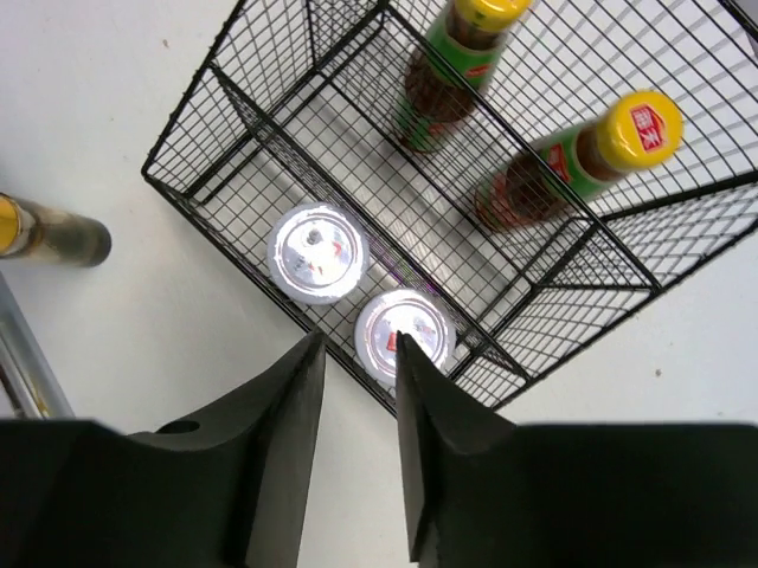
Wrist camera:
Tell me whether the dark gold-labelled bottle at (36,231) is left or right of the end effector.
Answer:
left
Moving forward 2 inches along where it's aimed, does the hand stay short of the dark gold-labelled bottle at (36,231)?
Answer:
yes
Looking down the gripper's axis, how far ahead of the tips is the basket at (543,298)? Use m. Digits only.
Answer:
0.175
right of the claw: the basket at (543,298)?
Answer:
yes
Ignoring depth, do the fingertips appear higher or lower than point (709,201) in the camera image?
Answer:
lower
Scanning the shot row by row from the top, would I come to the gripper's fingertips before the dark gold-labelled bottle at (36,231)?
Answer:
no
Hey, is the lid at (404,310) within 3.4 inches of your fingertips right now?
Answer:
no
